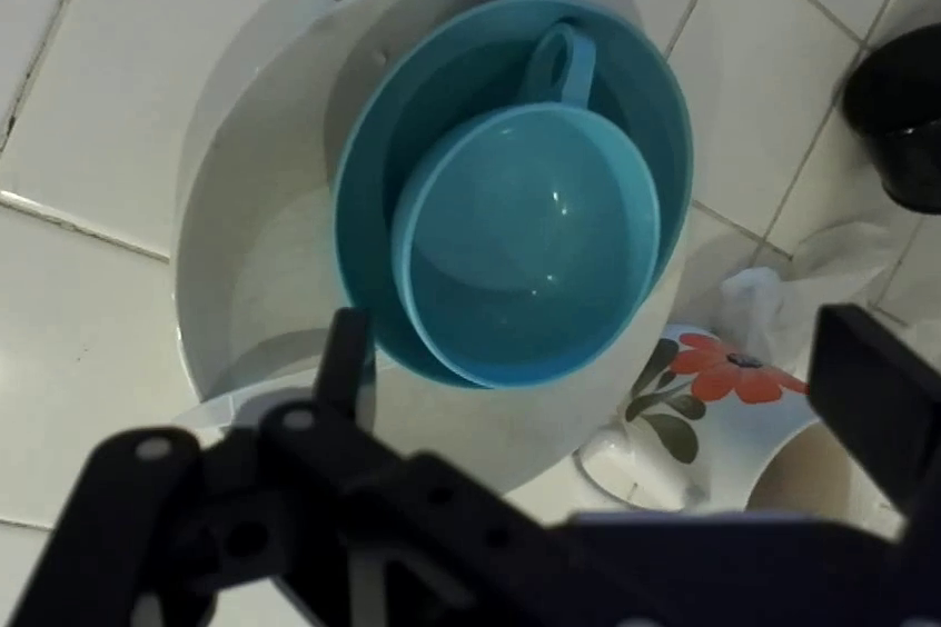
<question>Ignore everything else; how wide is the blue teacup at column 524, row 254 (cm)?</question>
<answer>Around 10.1 centimeters across.</answer>
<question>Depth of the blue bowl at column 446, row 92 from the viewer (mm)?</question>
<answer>It's roughly 285 millimeters from the lens.</answer>
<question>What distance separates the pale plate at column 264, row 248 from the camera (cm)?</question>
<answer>That's 29.4 centimeters.</answer>
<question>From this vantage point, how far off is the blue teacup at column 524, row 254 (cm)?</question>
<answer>The blue teacup at column 524, row 254 sits about 32.1 centimeters away.</answer>
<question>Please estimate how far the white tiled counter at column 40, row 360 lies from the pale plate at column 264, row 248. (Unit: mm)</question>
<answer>~86 millimeters</answer>
